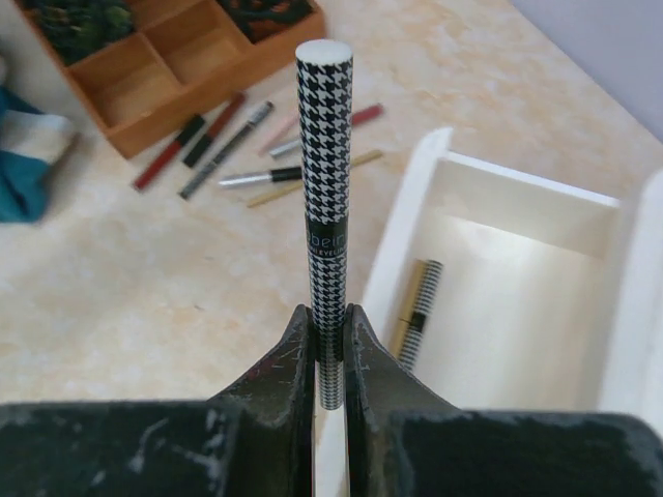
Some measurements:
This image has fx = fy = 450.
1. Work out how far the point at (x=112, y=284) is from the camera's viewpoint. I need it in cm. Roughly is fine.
Looking through the camera, the point at (x=112, y=284) is about 45 cm away.
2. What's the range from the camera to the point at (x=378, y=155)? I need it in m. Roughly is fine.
The range from the camera to the point at (x=378, y=155) is 0.48 m.
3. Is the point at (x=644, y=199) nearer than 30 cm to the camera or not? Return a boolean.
true
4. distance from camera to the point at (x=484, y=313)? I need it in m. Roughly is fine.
Measured from the camera, the point at (x=484, y=313) is 0.28 m away.
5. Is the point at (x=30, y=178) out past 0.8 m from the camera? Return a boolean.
false
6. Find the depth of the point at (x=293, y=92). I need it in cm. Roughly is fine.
The range from the camera to the point at (x=293, y=92) is 50 cm.
